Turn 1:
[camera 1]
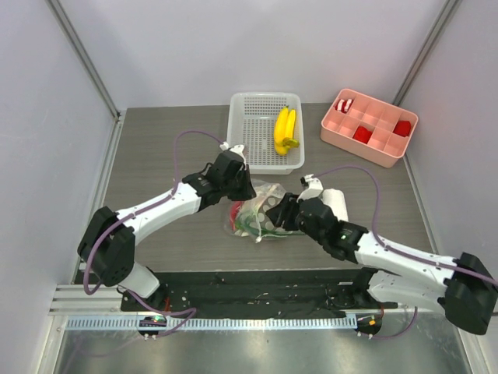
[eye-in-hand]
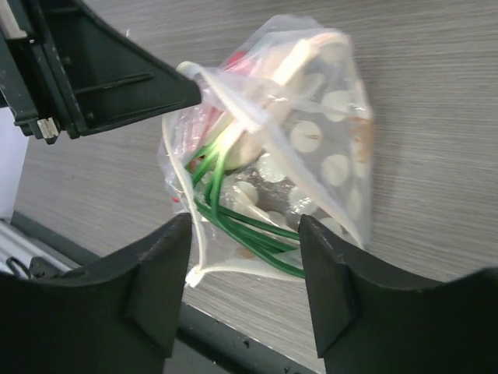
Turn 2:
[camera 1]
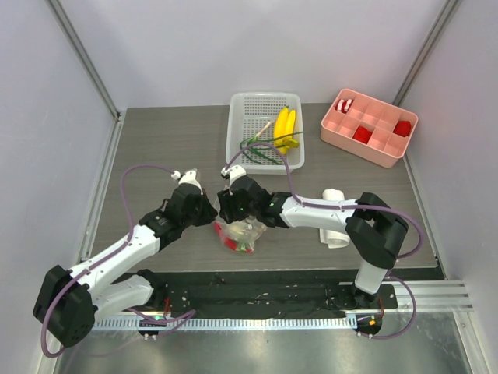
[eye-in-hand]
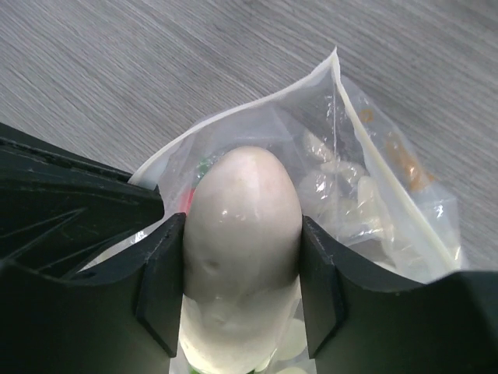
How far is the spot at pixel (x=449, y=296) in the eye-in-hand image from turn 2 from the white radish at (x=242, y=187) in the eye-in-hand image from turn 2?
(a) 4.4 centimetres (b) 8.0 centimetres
b
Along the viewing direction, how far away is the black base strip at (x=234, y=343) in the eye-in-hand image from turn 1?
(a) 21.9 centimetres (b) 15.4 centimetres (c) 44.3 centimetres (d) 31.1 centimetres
d
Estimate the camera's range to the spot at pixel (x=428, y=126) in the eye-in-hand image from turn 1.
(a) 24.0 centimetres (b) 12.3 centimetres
a
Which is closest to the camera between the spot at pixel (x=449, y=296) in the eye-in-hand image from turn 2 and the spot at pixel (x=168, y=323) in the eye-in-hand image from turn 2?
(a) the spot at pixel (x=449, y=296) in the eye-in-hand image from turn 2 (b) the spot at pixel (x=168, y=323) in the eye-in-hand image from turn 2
a
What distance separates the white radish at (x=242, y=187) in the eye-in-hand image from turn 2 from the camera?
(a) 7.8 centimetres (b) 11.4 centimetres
b
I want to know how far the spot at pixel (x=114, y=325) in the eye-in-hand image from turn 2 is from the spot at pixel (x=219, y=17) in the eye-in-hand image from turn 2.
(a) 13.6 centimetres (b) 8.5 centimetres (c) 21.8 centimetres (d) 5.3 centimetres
c
